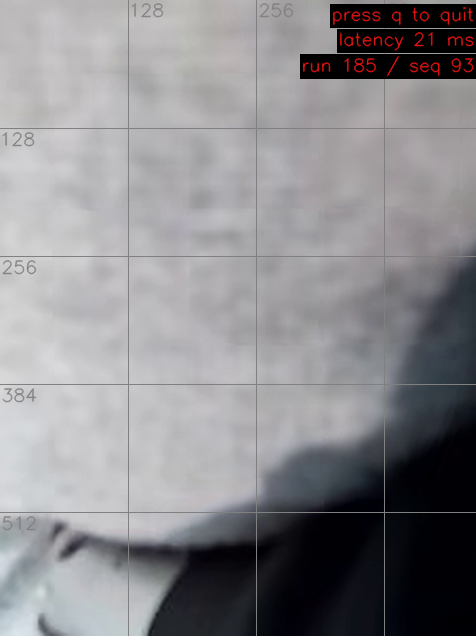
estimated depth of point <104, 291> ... 9.6 cm
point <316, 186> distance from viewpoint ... 8.7 cm
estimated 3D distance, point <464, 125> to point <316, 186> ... 1.9 cm
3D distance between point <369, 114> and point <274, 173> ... 1.4 cm
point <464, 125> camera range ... 8.0 cm
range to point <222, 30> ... 9.1 cm
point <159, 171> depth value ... 8.2 cm
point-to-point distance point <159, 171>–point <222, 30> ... 2.4 cm
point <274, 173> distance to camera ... 8.5 cm
